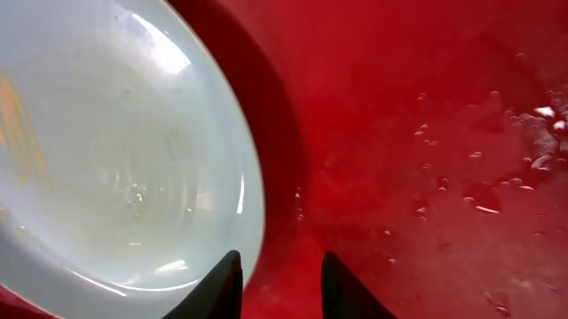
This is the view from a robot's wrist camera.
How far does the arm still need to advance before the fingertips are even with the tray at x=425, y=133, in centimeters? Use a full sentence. For the fingertips to be even with the tray at x=425, y=133, the arm must advance 2.7 centimeters.
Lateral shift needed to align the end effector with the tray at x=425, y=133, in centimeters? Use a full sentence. The sideways correction needed to align the end effector with the tray at x=425, y=133 is 5.2 centimeters to the right.
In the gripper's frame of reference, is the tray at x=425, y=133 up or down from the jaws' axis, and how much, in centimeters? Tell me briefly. It's 3.6 centimeters up in the gripper's frame.
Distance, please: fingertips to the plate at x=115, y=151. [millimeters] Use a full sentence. From the end effector fingertips to the plate at x=115, y=151 it is 92 millimeters.
